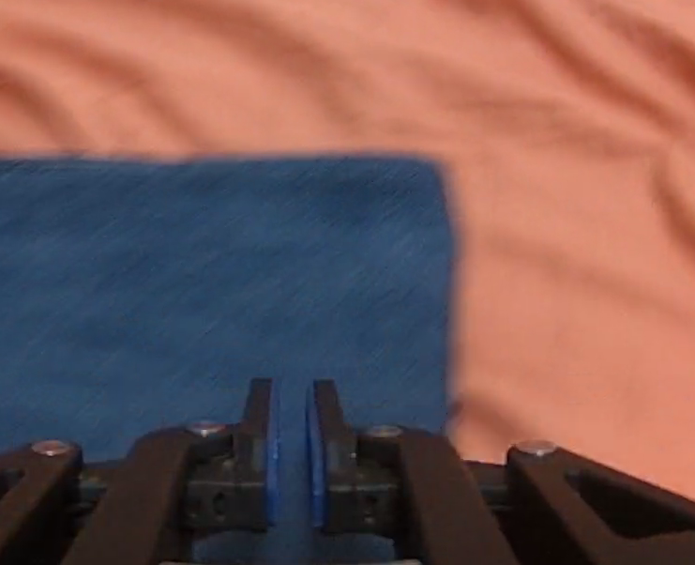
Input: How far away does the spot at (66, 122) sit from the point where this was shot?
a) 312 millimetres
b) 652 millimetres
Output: a) 312 millimetres
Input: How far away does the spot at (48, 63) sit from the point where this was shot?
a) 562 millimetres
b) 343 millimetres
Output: b) 343 millimetres
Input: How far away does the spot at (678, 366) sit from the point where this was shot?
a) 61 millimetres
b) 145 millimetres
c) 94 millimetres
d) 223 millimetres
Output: d) 223 millimetres
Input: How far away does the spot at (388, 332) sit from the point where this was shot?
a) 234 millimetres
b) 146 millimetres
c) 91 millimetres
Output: a) 234 millimetres
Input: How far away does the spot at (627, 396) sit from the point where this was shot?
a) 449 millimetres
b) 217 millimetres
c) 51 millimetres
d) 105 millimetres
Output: b) 217 millimetres
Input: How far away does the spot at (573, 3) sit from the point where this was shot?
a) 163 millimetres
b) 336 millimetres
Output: b) 336 millimetres
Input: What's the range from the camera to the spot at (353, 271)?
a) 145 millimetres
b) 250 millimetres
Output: b) 250 millimetres
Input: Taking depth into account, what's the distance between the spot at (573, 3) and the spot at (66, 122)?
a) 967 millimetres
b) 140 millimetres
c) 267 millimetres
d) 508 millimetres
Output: c) 267 millimetres
